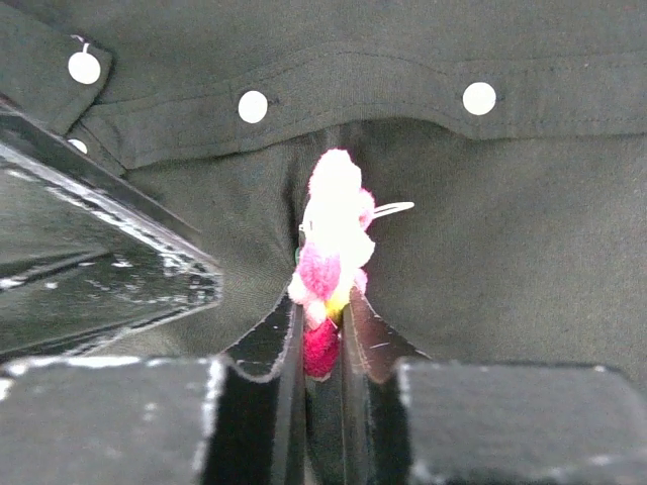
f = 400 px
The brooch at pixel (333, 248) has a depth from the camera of 11.4 cm.
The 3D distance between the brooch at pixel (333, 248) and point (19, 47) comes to 15.4 cm.
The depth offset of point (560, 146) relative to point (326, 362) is 2.8 cm.
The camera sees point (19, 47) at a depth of 15.6 cm.
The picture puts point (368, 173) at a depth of 15.3 cm.
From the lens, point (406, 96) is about 14.7 cm away.
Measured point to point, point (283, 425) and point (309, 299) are 5.1 cm apart.
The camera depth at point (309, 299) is 11.4 cm.
